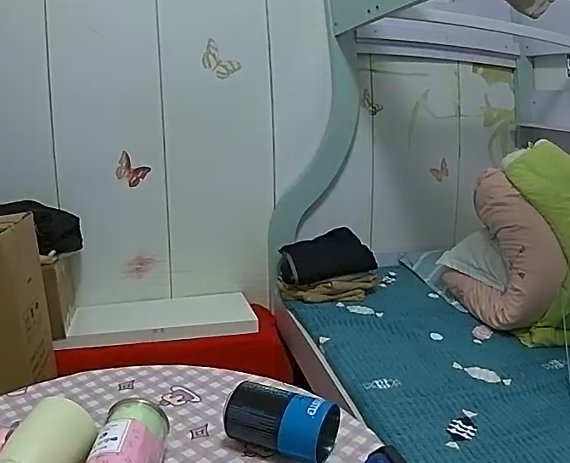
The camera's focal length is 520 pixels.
How far does point (152, 127) lie from the point of view of this shot, in m? Answer: 1.85 metres.
Check whether point (229, 136) lies at a greater depth than point (249, 419). Answer yes or no. Answer: Yes.
How long would a straight line from point (140, 252) to point (476, 127) be, in m? Answer: 1.52 metres.
Measure point (152, 127) to point (249, 419), straight line. Report lengths in m. Answer: 1.52 metres.
Compute the depth of point (140, 252) in camera coordinates. Report lengths in m. Answer: 1.92 metres.
